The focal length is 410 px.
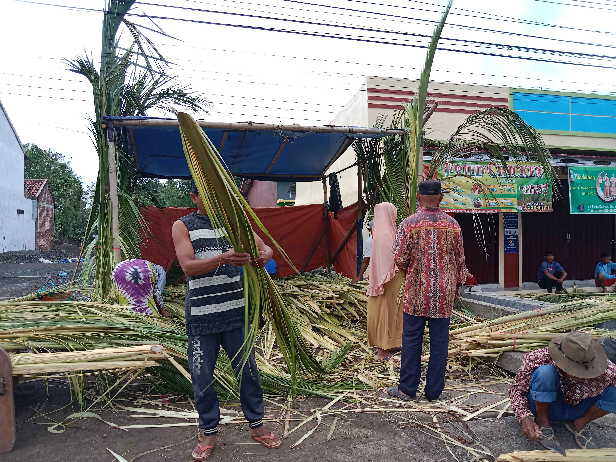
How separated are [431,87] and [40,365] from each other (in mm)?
10306

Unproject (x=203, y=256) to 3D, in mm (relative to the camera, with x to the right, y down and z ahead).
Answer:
(-587, 145, 2279)

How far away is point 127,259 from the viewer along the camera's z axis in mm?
4762

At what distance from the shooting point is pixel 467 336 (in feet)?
12.8

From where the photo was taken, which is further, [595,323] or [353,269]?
[353,269]

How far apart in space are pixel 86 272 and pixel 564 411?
4.60 m

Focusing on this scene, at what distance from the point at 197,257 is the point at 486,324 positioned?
310 centimetres

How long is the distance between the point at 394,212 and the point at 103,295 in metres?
3.24

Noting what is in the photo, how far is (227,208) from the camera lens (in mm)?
2135

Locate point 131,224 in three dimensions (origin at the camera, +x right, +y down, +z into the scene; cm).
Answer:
(-217, -8, 499)

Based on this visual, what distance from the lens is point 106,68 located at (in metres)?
4.72

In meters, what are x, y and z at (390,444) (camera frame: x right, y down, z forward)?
(0.47, 1.22, 2.33)

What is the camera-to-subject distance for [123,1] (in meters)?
4.63

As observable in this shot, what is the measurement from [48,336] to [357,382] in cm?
227

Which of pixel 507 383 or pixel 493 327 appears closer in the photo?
pixel 507 383

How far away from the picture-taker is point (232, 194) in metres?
2.11

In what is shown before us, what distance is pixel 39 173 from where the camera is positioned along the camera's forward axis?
112 ft

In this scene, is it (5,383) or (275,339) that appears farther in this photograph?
(275,339)

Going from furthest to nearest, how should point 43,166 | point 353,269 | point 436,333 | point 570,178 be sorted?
point 43,166
point 570,178
point 353,269
point 436,333

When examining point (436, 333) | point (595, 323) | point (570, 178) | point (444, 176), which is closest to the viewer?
point (436, 333)

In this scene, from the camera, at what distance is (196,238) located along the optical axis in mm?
2285

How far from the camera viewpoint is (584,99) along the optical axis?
35.7ft

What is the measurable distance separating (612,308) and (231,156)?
5.41 m
